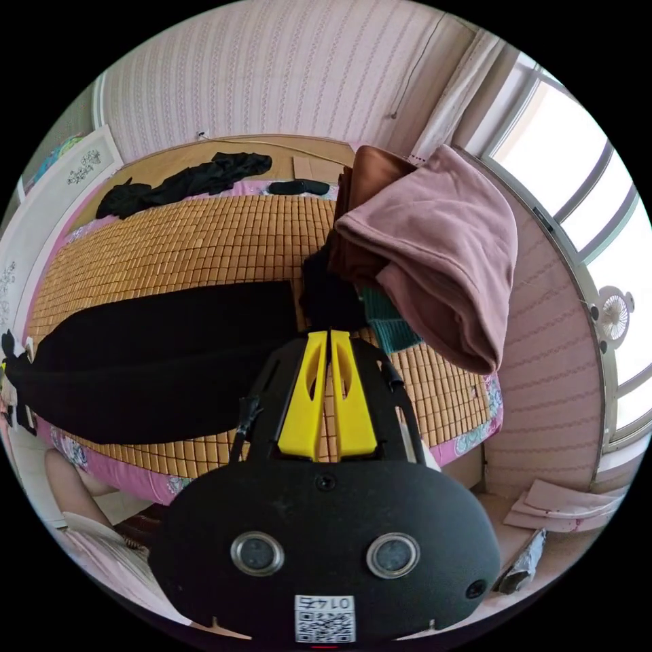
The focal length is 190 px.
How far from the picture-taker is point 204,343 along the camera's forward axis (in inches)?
13.73

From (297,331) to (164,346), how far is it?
306mm

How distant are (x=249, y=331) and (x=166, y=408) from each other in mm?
247

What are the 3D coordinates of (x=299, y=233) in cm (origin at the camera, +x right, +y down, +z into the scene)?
(-8.2, -28.4, 50.4)

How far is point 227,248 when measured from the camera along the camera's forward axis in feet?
1.459

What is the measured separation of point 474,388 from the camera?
0.438 metres

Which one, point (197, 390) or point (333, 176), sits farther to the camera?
point (333, 176)

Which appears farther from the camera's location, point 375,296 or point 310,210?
point 310,210

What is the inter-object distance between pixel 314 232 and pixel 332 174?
1.405 feet

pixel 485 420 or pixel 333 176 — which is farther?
pixel 333 176

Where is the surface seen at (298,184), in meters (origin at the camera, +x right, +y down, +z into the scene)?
(-0.109, -0.553, 0.582)

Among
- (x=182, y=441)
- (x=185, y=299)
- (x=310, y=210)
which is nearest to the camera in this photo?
(x=182, y=441)

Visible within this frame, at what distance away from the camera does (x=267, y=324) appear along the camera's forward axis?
39.2cm

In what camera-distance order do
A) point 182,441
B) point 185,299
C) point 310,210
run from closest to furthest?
point 182,441 < point 185,299 < point 310,210

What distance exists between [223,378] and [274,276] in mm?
261

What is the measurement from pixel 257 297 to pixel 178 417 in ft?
1.011

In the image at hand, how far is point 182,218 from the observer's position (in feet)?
1.507

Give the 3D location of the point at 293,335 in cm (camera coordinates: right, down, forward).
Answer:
(-7.1, 0.6, 39.2)

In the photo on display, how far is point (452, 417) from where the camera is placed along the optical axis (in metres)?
0.392

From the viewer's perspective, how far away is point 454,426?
1.256 ft

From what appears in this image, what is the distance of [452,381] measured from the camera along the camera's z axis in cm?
42.8

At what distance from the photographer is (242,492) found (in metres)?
0.039

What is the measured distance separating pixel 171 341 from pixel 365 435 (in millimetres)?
447
